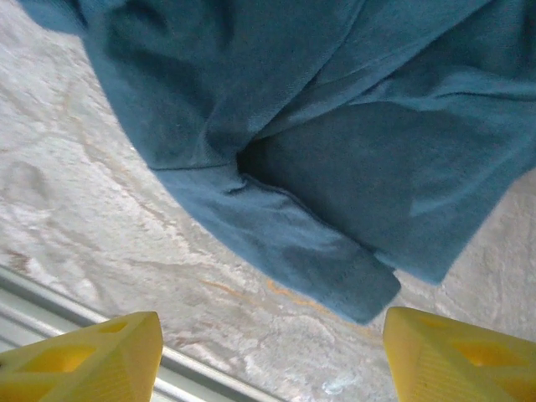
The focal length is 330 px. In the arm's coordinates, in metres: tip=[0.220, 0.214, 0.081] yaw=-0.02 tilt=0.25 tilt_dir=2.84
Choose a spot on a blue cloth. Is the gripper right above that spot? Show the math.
Blue cloth: at (343, 138)
Going straight down, the gripper lands at: (298, 246)
Offset right in the image ~ 0.016 m
Offset up in the image ~ 0.042 m
Image right, in the arm's axes = (cos(yaw), sin(yaw)) = (cos(-0.02), sin(-0.02)) = (1.000, -0.020)
Image up, in the arm's axes = (-sin(yaw), cos(yaw)) = (0.020, 1.000)
Move = offset right * image right + offset up * image up = 0.016 * (1.000, -0.020) + 0.042 * (0.020, 1.000) = (0.017, 0.042) m
Target = tip + move = (0.220, 0.214) + (0.017, 0.042) = (0.237, 0.256) m
Distance to move = sqrt(0.017**2 + 0.042**2) = 0.045 m
Lined up (within 0.02 m)? 0.045 >= 0.02, so no
